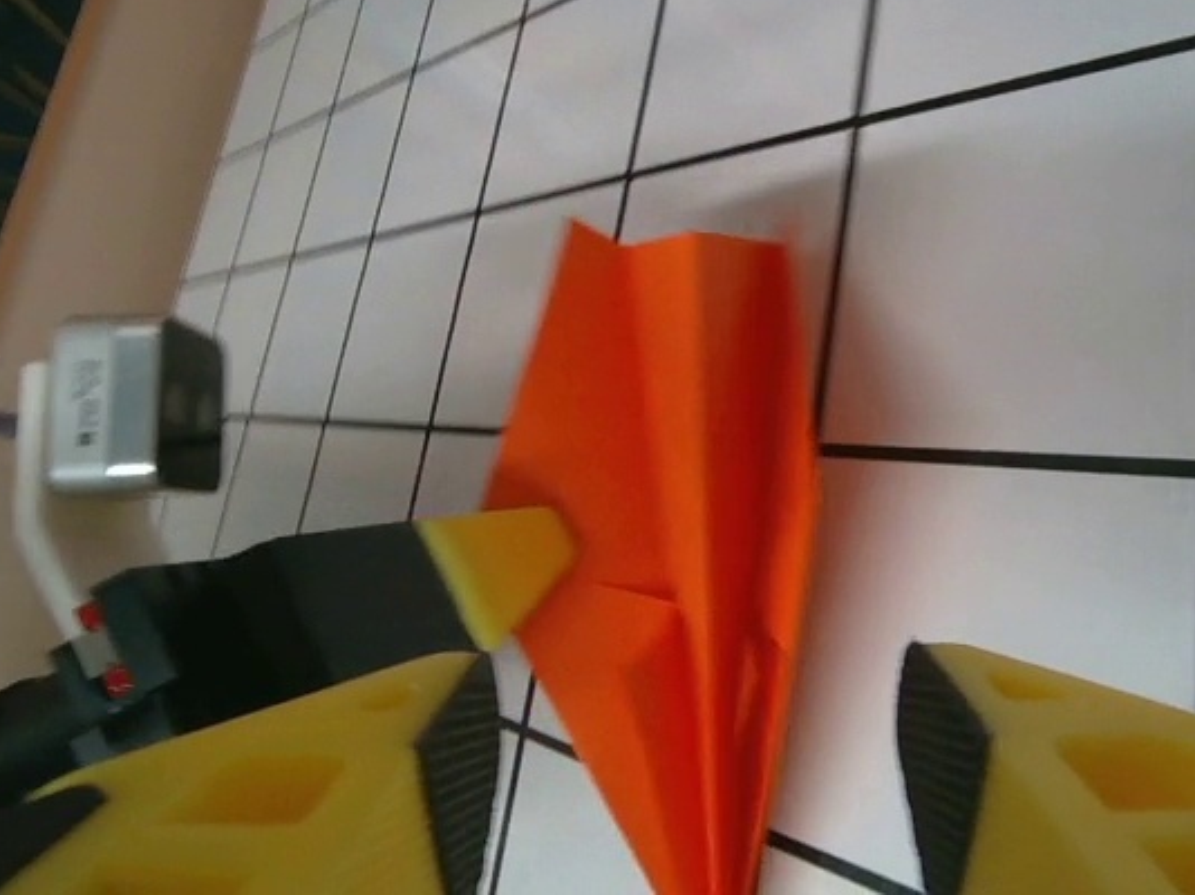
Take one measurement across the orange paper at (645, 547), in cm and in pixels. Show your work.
Physical size ≈ 14.5 cm
Edge pixels: (618, 824), (677, 238)
Size in pixels = √((677 - 618)² + (824 - 238)²) = 589 px
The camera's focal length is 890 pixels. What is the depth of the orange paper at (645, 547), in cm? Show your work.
Depth = focal length · physical size / size in pixels = 890 · 14.5 / 589 = 21.9 cm
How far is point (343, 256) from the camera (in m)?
0.491
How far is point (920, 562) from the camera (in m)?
0.216
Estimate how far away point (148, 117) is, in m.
0.704
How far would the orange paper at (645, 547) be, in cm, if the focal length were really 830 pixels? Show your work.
Depth = focal length · physical size / size in pixels = 830 · 14.5 / 589 = 20.4 cm
